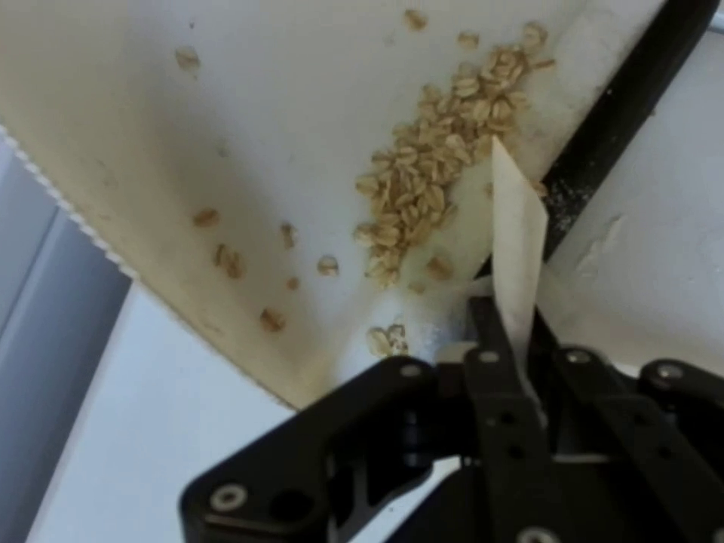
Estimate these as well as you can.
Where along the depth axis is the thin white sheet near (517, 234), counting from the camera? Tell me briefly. Its depth is about 15.6 cm.
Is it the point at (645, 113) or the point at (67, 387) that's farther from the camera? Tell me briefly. The point at (67, 387) is the farther one.
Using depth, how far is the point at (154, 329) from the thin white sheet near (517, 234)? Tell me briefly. approx 12.5 cm
